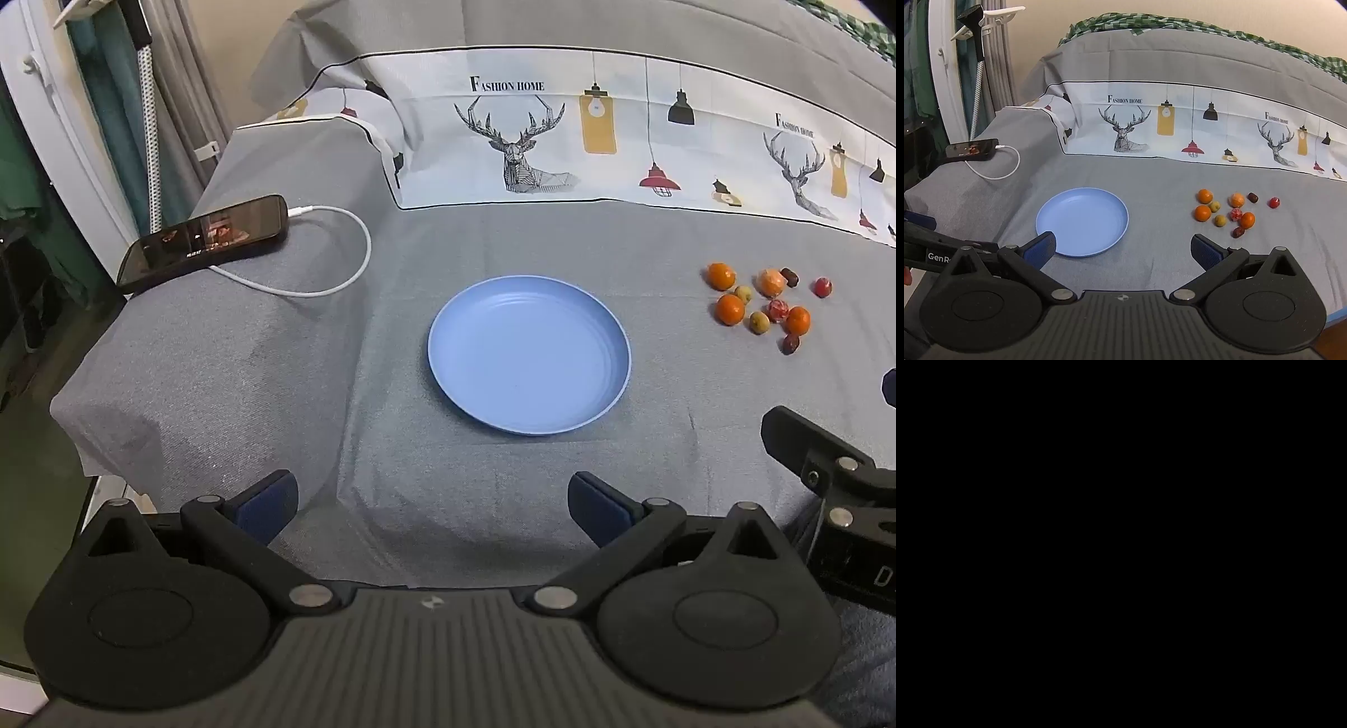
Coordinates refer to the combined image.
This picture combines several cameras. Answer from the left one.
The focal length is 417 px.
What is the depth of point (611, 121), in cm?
58.3
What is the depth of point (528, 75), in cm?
56.1
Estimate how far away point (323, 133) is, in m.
0.442
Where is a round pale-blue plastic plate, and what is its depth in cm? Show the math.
Location: (529, 358)
Endpoints: (426, 355), (631, 355)
Apparent size = 631 - 426 = 205 px
Actual size: about 20.1 cm
Depth = focal length * actual size / apparent size = 417 * 20.1 / 205 = 40.9 cm
